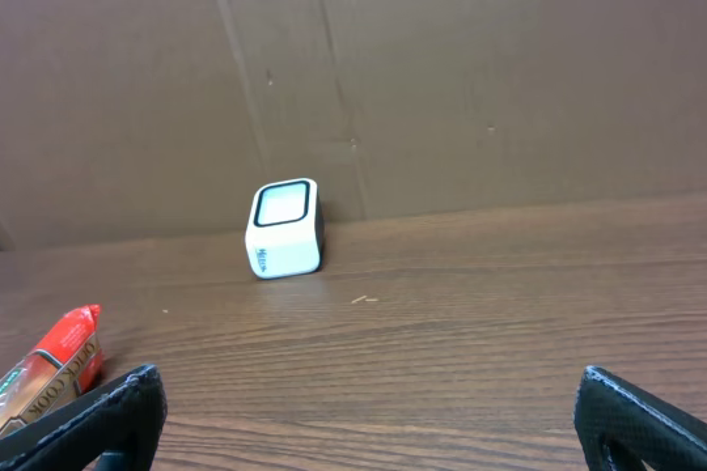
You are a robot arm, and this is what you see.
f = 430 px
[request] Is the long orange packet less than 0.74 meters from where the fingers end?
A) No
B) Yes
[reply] B
